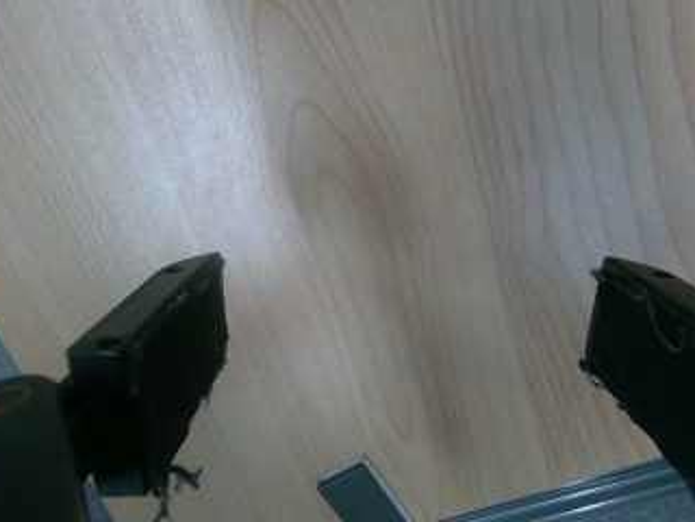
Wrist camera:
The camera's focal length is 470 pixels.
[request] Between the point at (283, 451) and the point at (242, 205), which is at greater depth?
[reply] the point at (283, 451)
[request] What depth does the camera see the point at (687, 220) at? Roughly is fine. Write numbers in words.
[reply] sixteen centimetres
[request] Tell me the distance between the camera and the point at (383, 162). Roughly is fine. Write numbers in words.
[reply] fifteen centimetres
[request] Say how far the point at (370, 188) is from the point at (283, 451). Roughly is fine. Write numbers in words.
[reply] eleven centimetres
